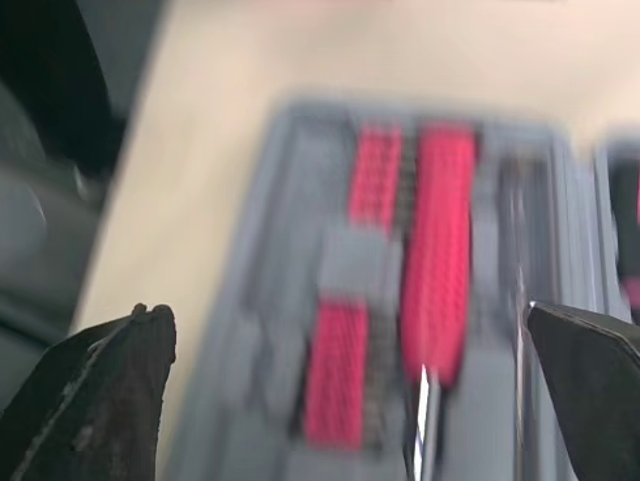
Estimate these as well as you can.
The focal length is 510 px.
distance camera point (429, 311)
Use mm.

About 160 mm

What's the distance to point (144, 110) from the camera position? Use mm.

About 235 mm

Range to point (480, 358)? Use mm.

About 159 mm

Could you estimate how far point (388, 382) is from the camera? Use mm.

About 157 mm

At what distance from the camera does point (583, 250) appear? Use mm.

About 175 mm

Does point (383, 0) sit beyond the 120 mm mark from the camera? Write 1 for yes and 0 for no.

1

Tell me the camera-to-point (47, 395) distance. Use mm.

About 59 mm

